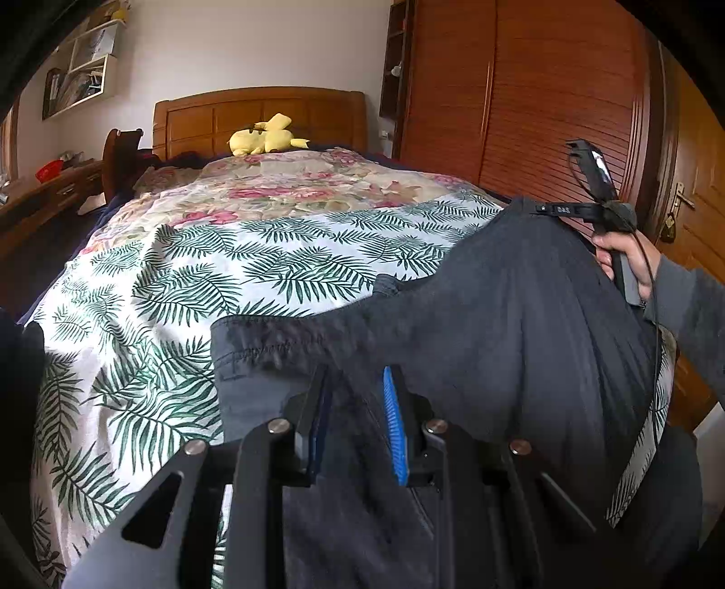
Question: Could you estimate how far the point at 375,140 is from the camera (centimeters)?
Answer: 192.0 cm

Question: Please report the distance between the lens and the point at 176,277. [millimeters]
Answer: 377 mm

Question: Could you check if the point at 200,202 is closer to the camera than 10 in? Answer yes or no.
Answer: no

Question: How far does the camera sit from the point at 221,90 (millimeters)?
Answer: 1268 mm

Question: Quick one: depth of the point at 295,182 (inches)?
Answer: 41.9 in

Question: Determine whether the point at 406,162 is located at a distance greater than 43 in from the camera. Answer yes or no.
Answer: yes

